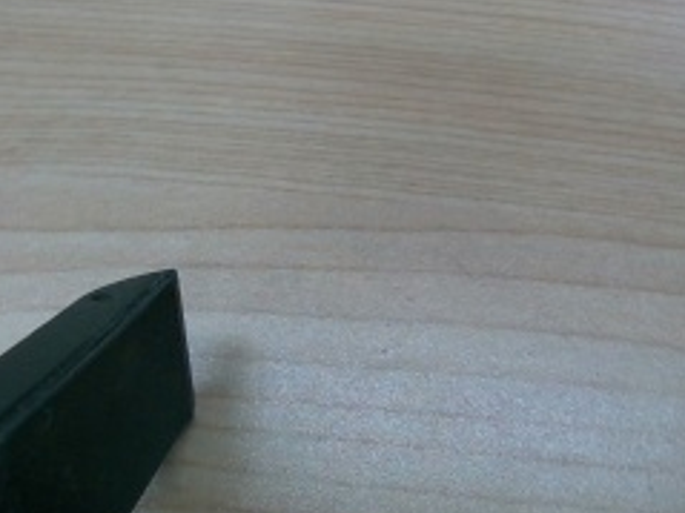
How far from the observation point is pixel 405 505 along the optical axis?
0.297 ft

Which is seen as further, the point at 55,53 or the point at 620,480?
the point at 55,53

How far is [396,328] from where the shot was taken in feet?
0.336

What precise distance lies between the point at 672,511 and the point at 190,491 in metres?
0.071

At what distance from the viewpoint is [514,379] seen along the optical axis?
0.096m

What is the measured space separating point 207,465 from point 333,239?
0.136 feet

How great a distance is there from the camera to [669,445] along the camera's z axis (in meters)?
0.088

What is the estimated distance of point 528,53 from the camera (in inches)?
4.90

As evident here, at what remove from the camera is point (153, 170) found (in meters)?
0.123

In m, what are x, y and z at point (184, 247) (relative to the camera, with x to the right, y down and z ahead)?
(-0.027, -0.002, 0.114)

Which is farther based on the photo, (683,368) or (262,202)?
(262,202)

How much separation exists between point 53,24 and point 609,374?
13.4 centimetres

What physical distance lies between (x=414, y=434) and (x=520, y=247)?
0.120 ft

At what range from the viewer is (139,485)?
7.5cm

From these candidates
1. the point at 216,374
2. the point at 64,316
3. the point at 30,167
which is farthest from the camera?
the point at 30,167

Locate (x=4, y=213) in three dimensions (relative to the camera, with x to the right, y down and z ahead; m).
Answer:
(-0.060, -0.008, 0.122)

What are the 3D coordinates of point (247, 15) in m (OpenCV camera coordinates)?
(-0.020, -0.052, 0.138)

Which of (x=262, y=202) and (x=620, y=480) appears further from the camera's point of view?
(x=262, y=202)

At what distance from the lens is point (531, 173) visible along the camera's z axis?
0.112m

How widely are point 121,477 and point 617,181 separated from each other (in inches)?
3.58

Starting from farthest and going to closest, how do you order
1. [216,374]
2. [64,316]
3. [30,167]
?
1. [30,167]
2. [216,374]
3. [64,316]

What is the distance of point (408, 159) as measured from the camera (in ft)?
0.382

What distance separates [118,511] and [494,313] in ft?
0.197
